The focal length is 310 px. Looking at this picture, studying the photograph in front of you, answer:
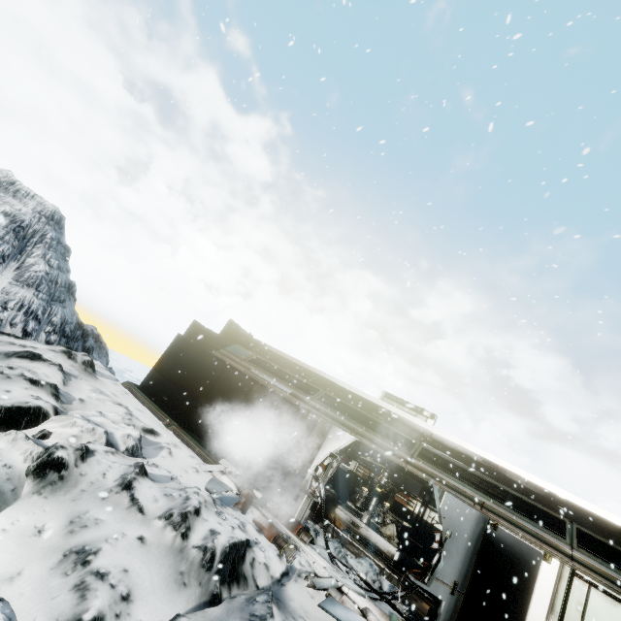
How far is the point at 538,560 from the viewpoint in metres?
6.49

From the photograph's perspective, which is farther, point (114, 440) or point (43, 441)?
point (114, 440)

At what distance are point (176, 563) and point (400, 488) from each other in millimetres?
12976

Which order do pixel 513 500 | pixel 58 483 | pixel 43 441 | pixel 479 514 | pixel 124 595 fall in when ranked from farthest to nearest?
pixel 513 500 → pixel 479 514 → pixel 43 441 → pixel 58 483 → pixel 124 595

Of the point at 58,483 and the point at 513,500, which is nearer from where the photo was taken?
the point at 58,483

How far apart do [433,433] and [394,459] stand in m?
3.05

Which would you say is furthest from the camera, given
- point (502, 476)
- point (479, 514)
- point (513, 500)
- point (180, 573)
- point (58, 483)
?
point (513, 500)

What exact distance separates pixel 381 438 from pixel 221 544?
5389 millimetres

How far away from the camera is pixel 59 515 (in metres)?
4.95

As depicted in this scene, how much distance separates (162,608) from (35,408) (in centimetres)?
489

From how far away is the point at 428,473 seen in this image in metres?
8.25

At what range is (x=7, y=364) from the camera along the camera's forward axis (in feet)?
25.6

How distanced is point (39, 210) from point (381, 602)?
59.3 feet

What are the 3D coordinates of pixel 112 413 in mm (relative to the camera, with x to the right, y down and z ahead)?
(-5707, 2972, 8930)

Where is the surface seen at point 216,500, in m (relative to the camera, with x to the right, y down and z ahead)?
(-2.22, 4.51, 7.38)

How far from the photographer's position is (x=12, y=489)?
503 centimetres

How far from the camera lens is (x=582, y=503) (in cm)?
877

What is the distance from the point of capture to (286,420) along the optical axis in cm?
1001

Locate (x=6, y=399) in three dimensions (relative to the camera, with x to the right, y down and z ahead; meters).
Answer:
(-6.44, 1.88, 6.57)

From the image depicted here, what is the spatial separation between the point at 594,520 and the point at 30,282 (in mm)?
19628

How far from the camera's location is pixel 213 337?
14.5 meters

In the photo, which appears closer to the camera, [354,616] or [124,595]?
[124,595]

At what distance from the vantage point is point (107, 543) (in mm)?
4699
